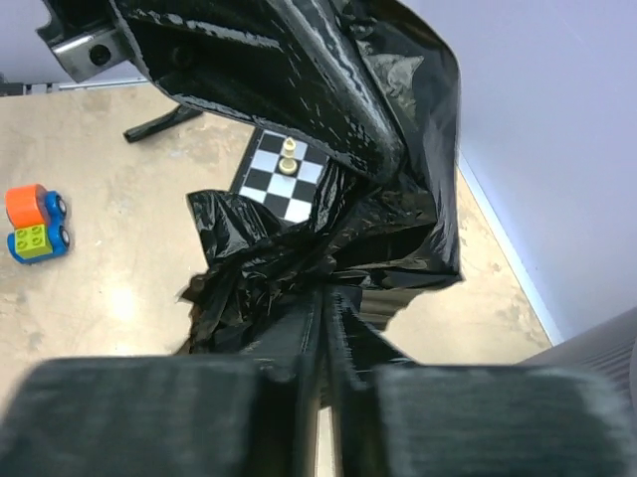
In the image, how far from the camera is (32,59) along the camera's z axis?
61.7 centimetres

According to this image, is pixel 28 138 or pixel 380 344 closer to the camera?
pixel 380 344

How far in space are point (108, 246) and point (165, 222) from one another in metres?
0.08

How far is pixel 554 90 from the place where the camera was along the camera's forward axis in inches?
19.84

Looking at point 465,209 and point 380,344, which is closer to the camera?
point 380,344

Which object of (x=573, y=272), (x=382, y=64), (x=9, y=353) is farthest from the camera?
(x=573, y=272)

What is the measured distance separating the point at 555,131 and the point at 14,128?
767 millimetres

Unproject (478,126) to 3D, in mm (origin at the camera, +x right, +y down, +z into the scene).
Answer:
(254, -197, 651)

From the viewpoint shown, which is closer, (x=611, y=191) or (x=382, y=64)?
(x=382, y=64)

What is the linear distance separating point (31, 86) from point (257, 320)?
0.74 meters

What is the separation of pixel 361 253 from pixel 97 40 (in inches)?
3.86

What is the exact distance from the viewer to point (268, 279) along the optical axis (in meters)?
0.13

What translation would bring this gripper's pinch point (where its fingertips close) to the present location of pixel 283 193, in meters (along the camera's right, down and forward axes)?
(-0.061, -0.091, 0.412)

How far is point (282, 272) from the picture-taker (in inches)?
4.97

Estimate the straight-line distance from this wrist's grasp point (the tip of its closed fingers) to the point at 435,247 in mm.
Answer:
51

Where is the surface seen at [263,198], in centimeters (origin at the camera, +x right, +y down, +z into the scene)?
(-8.9, -6.5, 55.4)

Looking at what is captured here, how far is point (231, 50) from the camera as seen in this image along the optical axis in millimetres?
99

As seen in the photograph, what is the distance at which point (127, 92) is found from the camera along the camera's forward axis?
63.2 centimetres

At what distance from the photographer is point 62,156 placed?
56.0 cm

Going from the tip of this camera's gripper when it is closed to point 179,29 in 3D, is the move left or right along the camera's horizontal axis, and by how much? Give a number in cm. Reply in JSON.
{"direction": "left", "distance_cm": 3.6}

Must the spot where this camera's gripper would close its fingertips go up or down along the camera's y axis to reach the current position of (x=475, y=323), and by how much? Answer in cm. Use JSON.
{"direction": "down", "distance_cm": 9.0}

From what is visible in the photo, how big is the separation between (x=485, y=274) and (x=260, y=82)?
0.54 metres

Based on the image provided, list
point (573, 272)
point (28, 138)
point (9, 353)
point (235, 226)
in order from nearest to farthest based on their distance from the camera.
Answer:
point (235, 226) < point (9, 353) < point (573, 272) < point (28, 138)

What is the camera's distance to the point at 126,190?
0.55m

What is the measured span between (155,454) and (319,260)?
0.09 metres

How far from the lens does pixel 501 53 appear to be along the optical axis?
1.895 feet

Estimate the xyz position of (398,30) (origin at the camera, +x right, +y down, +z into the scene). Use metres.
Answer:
(0.015, -0.044, 0.080)
